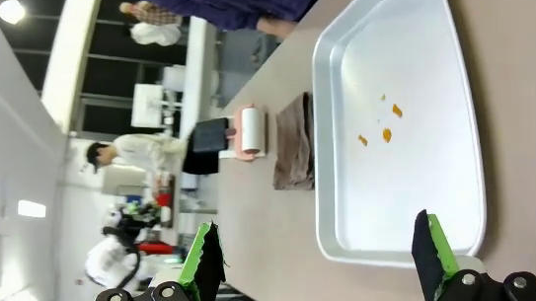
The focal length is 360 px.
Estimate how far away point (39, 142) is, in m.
4.39
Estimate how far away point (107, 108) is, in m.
6.46
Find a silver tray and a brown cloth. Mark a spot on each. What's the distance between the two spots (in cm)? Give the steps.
Silver tray: pixel (390, 51), depth ≈ 43.3 cm
Brown cloth: pixel (293, 175), depth ≈ 65.1 cm
Difference in the image plane ≈ 21.1 cm
Depth difference = 65.1 − 43.3 = 21.8 cm
Total distance = √(difference in the image plane² + depth difference²) = √(21.1² + 21.8²) = 30.3 cm
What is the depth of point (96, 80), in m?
6.43
